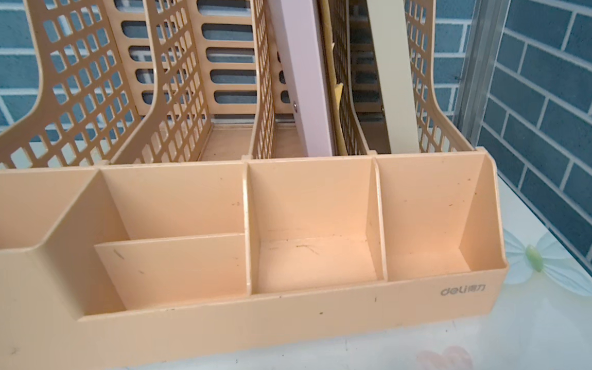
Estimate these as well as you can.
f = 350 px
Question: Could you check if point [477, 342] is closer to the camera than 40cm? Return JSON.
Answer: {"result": true}

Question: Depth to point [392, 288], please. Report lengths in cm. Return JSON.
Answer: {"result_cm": 21.0}

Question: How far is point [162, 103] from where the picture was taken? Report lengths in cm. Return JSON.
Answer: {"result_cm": 34.2}

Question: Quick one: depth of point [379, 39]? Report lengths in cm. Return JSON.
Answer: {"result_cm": 21.0}

